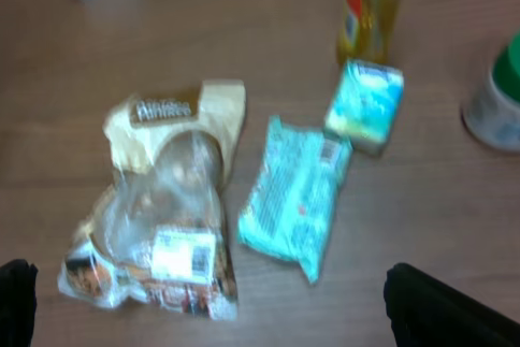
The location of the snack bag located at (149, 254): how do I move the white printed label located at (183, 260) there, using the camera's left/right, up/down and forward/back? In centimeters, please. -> left 2.8, up 0.4, forward 0.5
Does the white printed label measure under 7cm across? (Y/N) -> Y
